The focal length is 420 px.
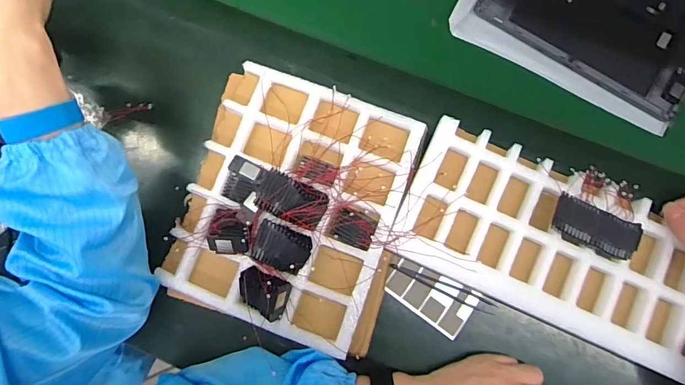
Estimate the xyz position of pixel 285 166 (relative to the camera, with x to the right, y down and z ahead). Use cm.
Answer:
(-5.9, -2.7, 43.5)

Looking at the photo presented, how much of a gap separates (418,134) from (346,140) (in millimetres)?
75

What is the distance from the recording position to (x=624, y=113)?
0.478m

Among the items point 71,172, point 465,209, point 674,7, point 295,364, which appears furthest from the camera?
point 674,7

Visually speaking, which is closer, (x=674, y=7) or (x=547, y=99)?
(x=674, y=7)

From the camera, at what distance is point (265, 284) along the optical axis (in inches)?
15.69

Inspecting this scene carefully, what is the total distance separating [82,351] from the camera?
35.5 centimetres

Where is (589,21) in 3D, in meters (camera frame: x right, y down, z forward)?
(0.296, -0.206, 0.507)

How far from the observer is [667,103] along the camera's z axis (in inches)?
18.46

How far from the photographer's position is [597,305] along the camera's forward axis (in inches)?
16.56

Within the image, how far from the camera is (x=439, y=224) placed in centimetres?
44.0

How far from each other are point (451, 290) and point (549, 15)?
1.157ft

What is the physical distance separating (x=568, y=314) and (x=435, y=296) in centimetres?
12.7

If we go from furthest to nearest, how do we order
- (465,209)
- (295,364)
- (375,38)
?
(375,38), (465,209), (295,364)

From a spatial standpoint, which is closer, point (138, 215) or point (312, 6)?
point (138, 215)

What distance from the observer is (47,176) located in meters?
0.321

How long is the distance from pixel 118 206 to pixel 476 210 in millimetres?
331

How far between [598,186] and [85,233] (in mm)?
466

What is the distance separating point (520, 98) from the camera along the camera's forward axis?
0.620 meters

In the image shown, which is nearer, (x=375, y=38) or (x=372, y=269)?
(x=372, y=269)

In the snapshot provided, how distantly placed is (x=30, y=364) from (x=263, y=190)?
23.1 centimetres

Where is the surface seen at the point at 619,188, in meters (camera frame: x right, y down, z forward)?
(0.273, -0.004, 0.416)

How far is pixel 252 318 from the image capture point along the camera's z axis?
404 millimetres
